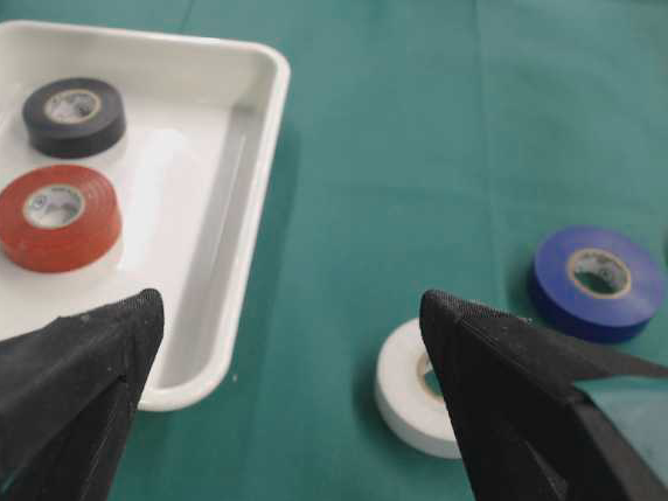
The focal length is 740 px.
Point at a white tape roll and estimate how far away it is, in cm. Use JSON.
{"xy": [412, 409], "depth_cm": 36.4}
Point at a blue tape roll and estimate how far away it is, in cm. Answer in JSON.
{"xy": [596, 285], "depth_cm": 43.5}
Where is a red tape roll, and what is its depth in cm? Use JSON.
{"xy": [56, 215], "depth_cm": 44.1}
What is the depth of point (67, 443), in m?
0.135
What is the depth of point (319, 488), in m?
0.357
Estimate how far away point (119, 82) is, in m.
0.534
